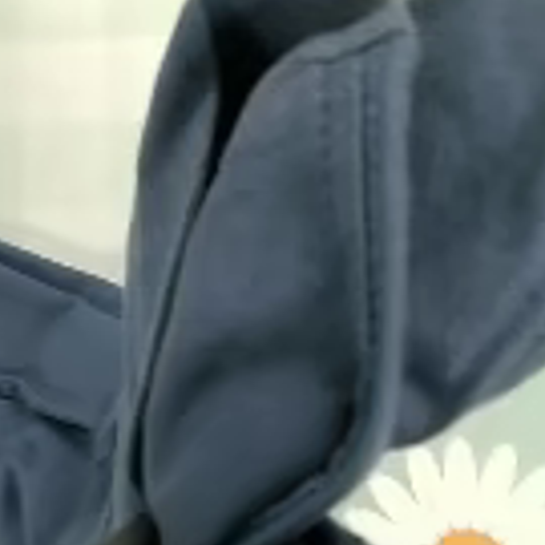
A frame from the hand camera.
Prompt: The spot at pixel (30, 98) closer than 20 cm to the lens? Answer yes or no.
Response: no

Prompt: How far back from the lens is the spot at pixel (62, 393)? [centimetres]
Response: I'd say 42.8 cm.

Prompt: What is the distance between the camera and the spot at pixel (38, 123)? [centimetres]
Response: It's about 44.3 cm away.

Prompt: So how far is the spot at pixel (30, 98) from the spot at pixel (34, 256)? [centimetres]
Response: Somewhere around 7.6 cm.

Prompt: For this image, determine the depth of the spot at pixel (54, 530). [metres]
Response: Estimated at 0.421 m.

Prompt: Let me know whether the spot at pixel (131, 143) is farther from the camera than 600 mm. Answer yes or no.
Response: no

